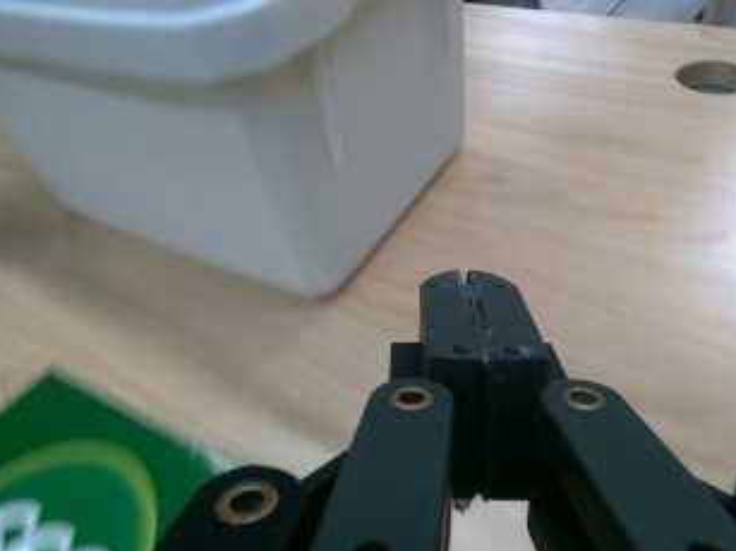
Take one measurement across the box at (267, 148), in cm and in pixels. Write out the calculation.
Real size ≈ 23.8 cm
Opposite edges: (17, 148), (456, 148)
Size in the image = 456 - 17 = 439 px
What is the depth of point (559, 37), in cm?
42.0
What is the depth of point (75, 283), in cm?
27.8
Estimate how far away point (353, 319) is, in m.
0.24
